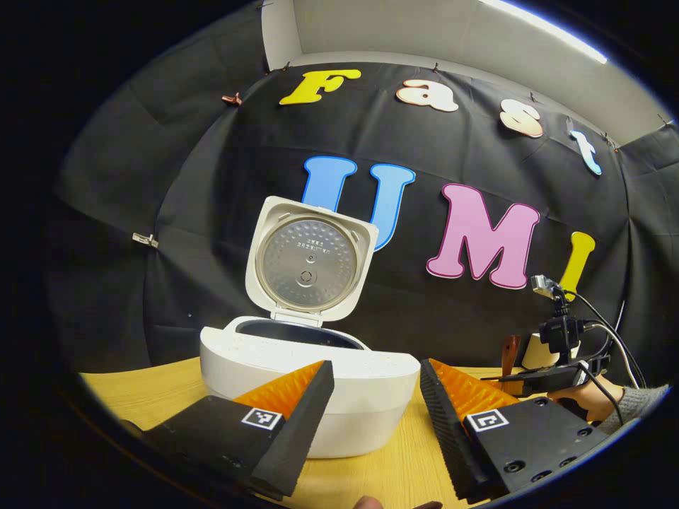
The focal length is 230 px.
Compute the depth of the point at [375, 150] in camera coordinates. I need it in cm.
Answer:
about 61.5 cm
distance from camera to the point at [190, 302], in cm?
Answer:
about 62.3 cm
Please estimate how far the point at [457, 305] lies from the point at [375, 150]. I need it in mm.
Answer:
about 582 mm
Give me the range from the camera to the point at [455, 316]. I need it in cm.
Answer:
about 58.5 cm
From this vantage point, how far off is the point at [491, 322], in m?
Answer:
about 0.562 m
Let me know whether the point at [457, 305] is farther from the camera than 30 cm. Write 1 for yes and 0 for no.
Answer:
1
